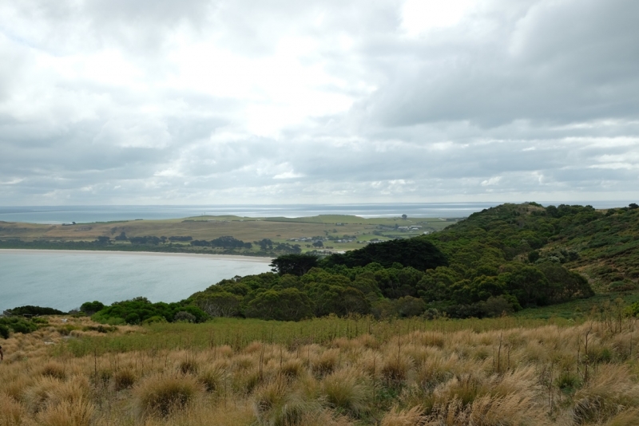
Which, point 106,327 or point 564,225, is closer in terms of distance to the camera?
point 106,327

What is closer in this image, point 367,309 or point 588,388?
point 588,388

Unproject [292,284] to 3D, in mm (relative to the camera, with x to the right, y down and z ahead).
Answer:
(-2403, 6421, 36594)

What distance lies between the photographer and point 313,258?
5116cm

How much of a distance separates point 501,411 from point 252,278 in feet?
132

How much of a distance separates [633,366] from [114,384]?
292 inches

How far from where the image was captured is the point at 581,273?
1195 inches

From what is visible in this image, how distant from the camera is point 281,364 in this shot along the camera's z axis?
19.9ft

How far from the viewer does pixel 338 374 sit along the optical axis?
5.18 meters

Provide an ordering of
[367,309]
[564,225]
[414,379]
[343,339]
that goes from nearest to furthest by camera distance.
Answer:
1. [414,379]
2. [343,339]
3. [367,309]
4. [564,225]

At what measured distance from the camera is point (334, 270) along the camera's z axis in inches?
1692

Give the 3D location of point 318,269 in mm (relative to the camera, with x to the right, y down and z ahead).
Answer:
(-130, 6099, 44125)

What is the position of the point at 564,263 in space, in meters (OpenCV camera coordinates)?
(21.31, 4.42, 35.47)

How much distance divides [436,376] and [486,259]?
3504 cm

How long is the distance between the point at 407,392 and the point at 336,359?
1.61 m

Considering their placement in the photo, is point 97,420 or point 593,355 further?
point 593,355

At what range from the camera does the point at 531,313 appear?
74.3ft

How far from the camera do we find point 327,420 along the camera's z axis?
398cm

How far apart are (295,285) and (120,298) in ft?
104

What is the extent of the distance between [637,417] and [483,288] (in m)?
24.9

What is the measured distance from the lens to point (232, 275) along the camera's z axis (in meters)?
71.3

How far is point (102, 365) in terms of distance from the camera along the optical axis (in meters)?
7.19

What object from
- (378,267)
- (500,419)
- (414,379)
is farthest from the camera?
(378,267)
